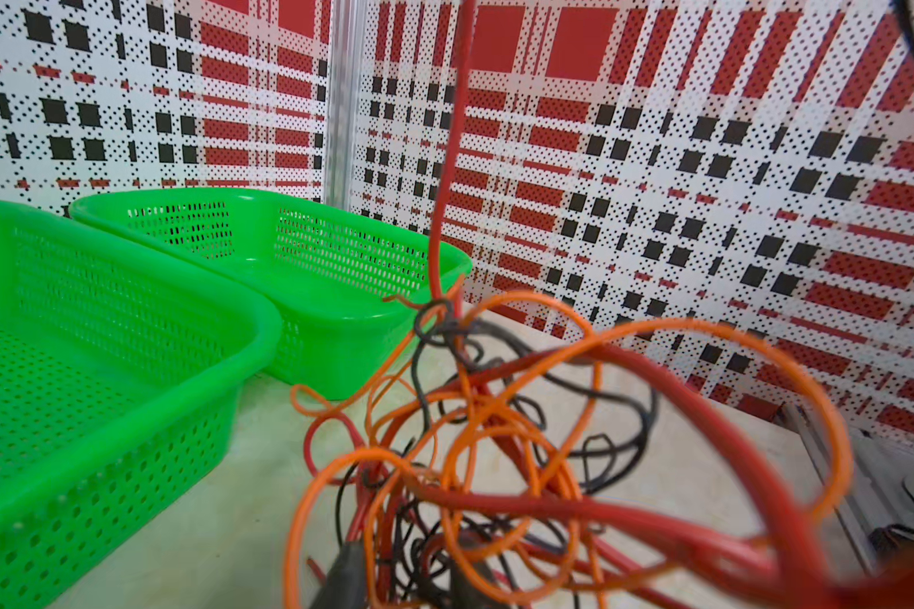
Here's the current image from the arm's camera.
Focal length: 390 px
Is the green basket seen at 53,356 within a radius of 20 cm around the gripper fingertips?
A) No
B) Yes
A
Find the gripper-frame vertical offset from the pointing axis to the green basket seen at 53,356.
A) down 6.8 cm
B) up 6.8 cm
A
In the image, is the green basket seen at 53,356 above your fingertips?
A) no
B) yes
B
